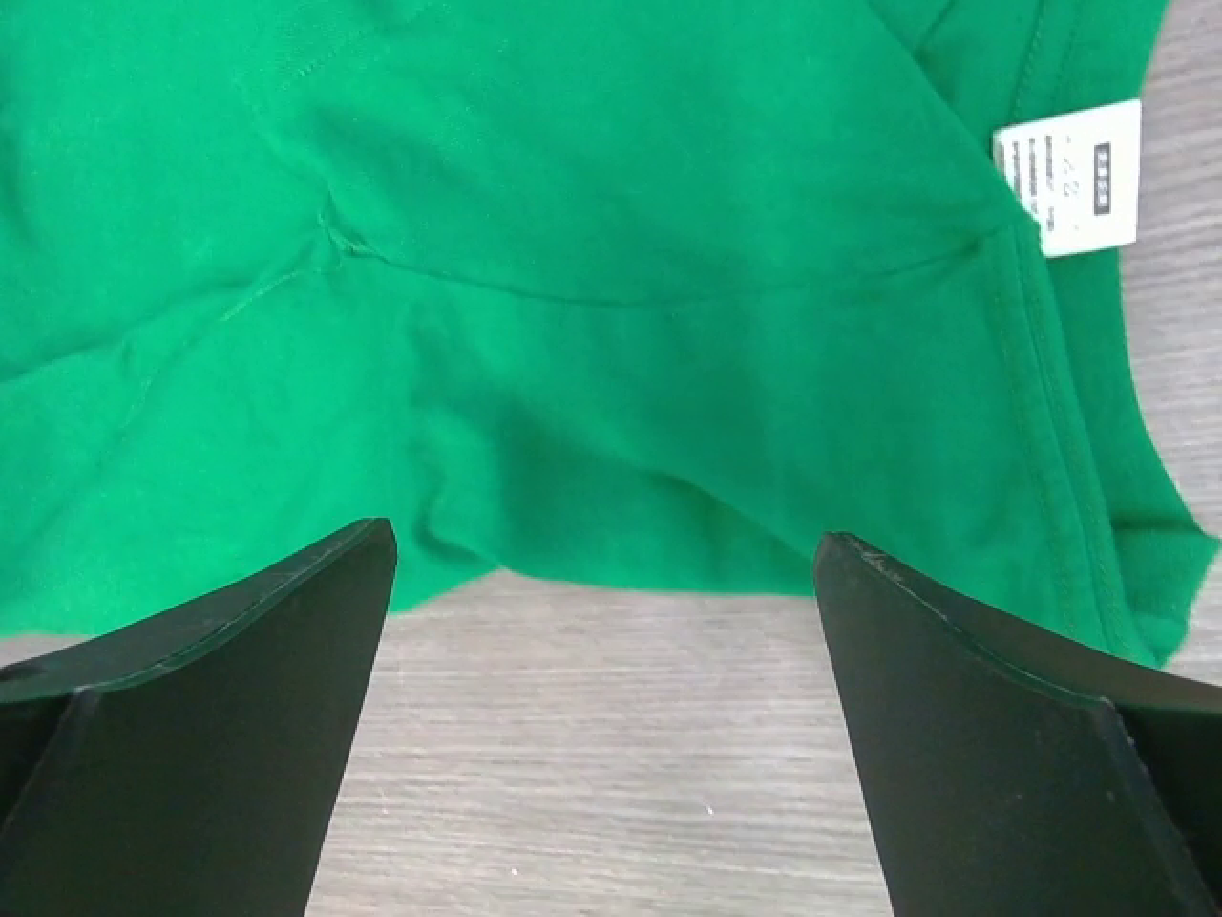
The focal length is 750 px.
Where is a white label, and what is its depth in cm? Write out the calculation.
Pixel: (1072, 167)
Opposite edges: (1065, 116), (1092, 249)
Apparent span = sqrt((1092 - 1065)^2 + (249 - 116)^2) = 136 px
True span: about 3.1 cm
Distance from the camera = focal length * true span / apparent span = 750 * 3.1 / 136 = 17.1 cm
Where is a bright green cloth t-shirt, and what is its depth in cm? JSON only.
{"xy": [638, 295], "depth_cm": 21.1}
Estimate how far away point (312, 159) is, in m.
0.24
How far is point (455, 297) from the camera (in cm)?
23.0
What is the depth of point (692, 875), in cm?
23.0
